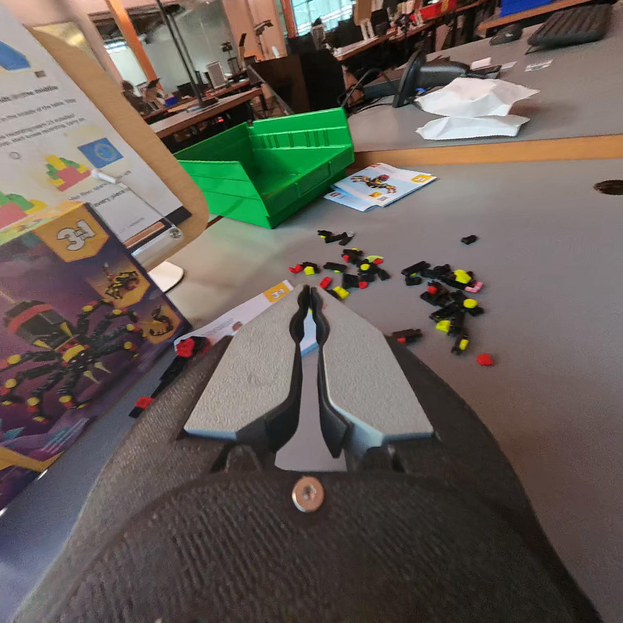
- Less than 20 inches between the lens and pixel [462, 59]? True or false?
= false
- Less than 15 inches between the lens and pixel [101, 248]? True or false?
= true
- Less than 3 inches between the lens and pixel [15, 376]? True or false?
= false
